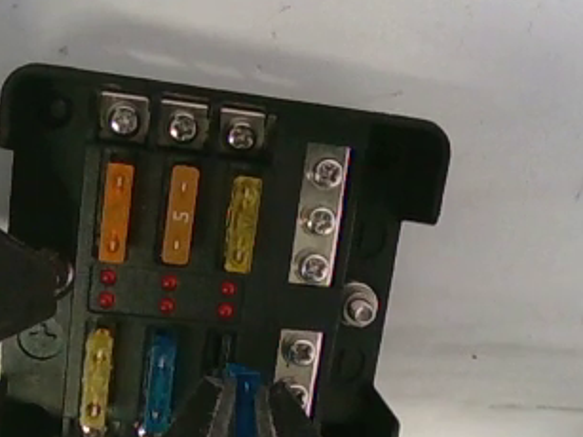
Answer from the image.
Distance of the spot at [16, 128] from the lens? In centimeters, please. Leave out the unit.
15.2

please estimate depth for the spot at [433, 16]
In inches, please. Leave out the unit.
7.3

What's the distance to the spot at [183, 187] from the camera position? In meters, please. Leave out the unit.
0.152

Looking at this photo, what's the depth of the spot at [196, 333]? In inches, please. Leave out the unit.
6.3

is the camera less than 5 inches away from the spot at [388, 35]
No.

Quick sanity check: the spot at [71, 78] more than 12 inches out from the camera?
No.

